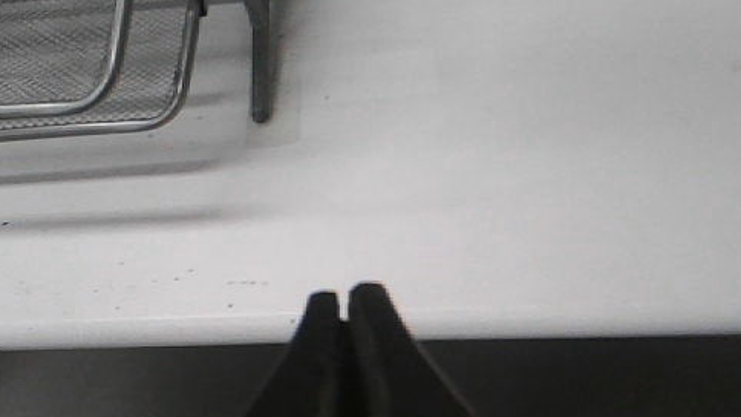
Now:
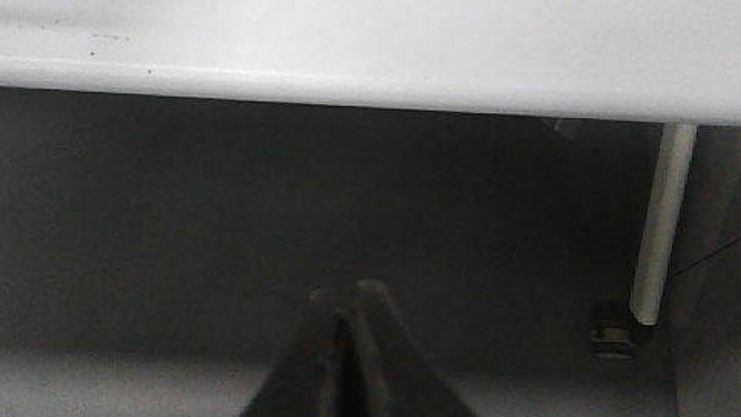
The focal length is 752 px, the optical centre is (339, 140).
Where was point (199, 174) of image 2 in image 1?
hidden
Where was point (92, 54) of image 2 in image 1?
[229, 305]
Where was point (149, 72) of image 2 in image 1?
[291, 321]
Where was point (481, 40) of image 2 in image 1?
[682, 243]
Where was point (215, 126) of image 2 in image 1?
hidden
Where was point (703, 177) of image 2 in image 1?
out of view
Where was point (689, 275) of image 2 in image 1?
out of view
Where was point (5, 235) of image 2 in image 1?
[171, 398]
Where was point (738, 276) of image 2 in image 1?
out of view
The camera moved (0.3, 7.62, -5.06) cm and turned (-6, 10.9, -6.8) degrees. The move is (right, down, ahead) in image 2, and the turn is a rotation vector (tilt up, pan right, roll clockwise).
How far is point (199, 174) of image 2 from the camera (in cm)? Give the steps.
In image 1: hidden, so can't triangulate
Depth by eye ≈ 113.0 cm
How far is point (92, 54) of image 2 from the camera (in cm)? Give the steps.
In image 1: (229, 305)
Lens distortion: small
Without the rotation = (229, 305) rotated by (6, -10.9, 6.8) degrees = (65, 207)
Shift in y = 207 − 54 = 153 px
Pixels from centre = 207 − 140 = 67 px
Depth = (focal length × move down − pixels from centre × move ahead) / shift = (752 × 7.62 − 67 × (-5.06)) / 153 = (5730.24 − (-339.02)) / 153 = 6069.26 / 153 = 39.7 cm
